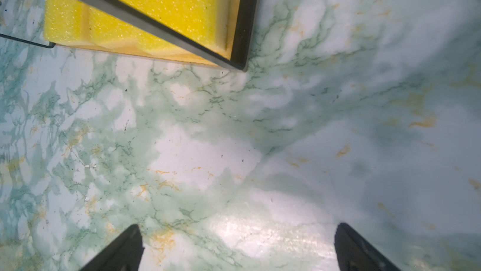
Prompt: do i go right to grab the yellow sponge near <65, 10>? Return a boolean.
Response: false

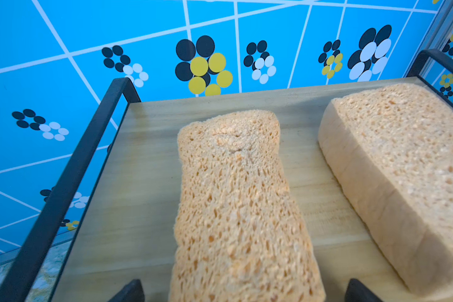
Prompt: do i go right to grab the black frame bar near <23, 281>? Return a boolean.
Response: false

